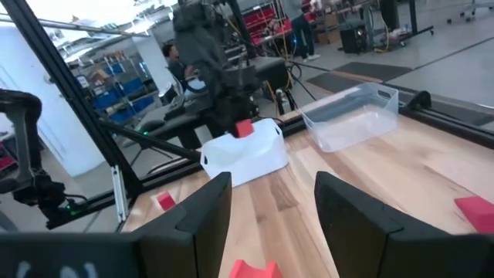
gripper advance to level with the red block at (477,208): 0.164 m
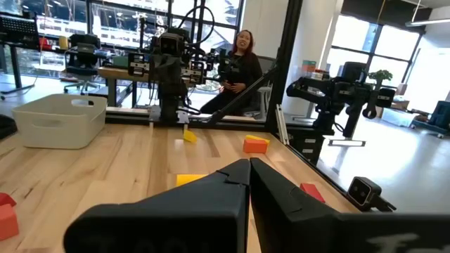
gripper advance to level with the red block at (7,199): 0.162 m
